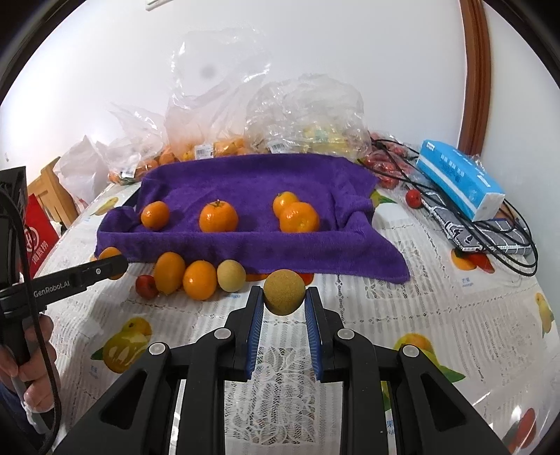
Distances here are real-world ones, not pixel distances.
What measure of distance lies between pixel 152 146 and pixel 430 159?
492mm

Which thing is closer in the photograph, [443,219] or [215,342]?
[215,342]

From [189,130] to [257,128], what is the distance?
0.14 meters

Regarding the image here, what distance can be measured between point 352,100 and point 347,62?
0.796 ft

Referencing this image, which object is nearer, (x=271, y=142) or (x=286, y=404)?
(x=286, y=404)

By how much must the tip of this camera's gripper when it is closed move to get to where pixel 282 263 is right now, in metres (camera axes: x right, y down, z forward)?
(-0.003, -0.014, 0.066)

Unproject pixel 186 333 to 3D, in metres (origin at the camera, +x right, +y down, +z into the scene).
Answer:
(-0.083, 0.080, 0.156)

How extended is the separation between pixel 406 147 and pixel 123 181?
623 millimetres

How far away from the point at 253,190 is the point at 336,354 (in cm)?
27.7

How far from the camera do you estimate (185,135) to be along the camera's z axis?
35.8 centimetres

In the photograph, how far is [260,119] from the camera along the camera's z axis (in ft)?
1.08

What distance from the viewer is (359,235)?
0.18 m

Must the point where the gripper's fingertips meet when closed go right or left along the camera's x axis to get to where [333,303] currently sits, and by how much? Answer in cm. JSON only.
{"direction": "right", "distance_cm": 4.1}

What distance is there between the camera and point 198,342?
0.227 feet

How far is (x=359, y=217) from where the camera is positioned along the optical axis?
7.78 inches

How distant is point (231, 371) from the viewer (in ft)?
0.21

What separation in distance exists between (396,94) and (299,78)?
34.2 cm

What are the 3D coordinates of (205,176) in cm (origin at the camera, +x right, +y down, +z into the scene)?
(-13.8, -10.8, 35.1)

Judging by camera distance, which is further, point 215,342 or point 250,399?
point 250,399

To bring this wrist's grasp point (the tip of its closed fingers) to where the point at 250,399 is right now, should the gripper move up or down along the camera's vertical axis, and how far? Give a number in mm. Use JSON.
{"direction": "down", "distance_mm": 73}

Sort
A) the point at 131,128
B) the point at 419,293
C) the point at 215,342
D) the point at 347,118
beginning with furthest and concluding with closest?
the point at 131,128
the point at 347,118
the point at 419,293
the point at 215,342

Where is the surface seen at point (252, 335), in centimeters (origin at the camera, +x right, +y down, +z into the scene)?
(-1.3, 3.9, 8.0)

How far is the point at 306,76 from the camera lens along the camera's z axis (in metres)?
0.20

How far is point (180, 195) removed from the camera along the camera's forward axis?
0.32 m

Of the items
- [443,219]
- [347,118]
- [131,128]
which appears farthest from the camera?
[131,128]

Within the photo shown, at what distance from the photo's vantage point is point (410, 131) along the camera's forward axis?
42.6 cm

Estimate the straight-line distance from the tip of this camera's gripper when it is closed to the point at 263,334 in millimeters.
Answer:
51
